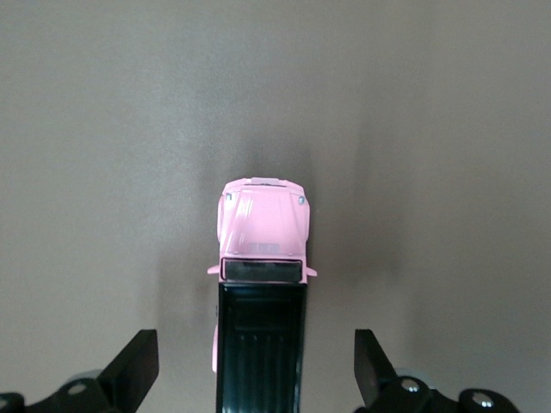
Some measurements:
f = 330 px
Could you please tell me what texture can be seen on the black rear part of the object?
Parallel raised ridges
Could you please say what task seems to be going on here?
The gripper seems to be lined up to grasp a pink and black toy vehicle.
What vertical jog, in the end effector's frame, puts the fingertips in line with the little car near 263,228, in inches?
2.1 up
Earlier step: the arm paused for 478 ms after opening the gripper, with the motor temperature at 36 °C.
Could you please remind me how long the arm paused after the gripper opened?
478 ms
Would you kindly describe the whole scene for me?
A pink toy vehicle with a black rear section sits on a plain grey surface, seen from above. Two black gripper fingers reach in from the lower left and lower right, one on either side of it. Soft shadows fall on the surface around the vehicle.
